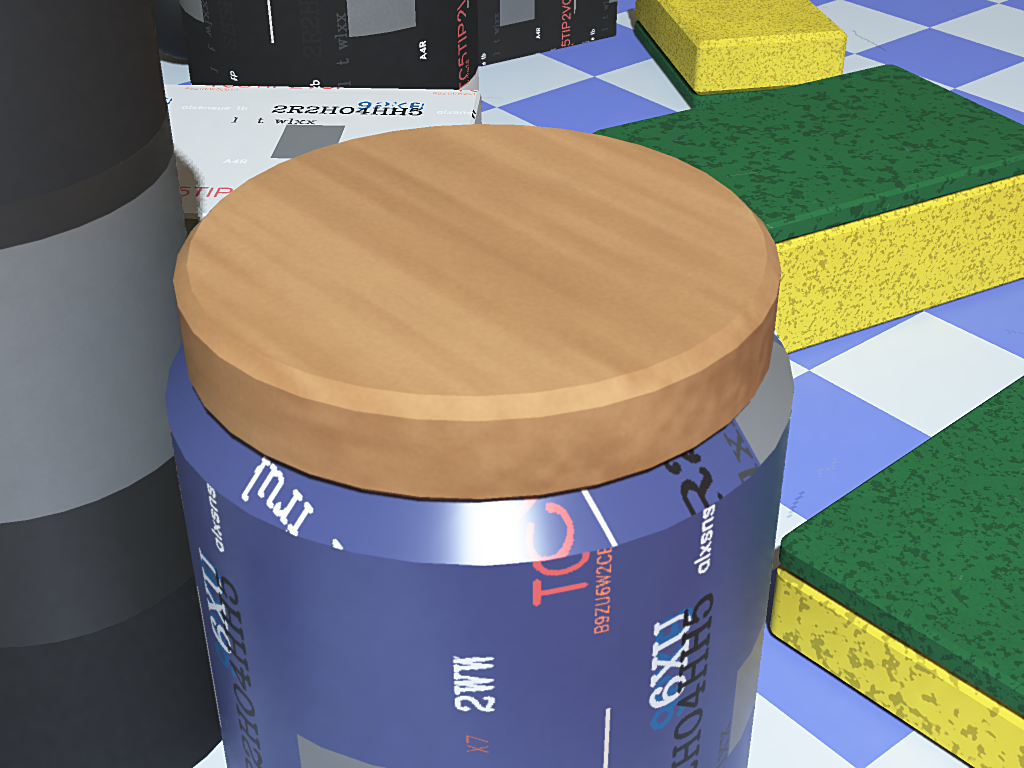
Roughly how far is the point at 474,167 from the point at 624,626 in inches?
2.89

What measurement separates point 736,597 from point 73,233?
0.336 feet

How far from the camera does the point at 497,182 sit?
8.11 inches

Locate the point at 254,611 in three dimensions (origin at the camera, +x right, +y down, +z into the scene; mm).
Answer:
(-33, 30, 185)

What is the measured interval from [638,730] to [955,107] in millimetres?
269

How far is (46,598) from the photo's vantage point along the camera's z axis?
219 millimetres

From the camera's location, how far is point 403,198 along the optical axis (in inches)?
7.95

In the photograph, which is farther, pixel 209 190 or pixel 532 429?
pixel 209 190

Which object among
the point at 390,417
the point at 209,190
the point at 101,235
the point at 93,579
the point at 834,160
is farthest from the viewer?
the point at 834,160

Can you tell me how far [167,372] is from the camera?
218 millimetres

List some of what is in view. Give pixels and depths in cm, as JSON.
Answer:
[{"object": "sponge", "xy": [739, 45], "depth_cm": 49.3}]

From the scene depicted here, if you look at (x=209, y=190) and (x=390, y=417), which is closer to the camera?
(x=390, y=417)

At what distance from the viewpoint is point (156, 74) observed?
20.4 cm

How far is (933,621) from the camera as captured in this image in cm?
24.9

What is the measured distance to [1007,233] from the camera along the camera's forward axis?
38.6cm

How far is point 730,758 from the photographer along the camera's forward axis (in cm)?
21.3

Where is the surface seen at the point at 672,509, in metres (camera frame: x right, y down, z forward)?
(0.019, 0.015, 0.172)

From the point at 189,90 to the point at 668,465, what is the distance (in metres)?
0.20
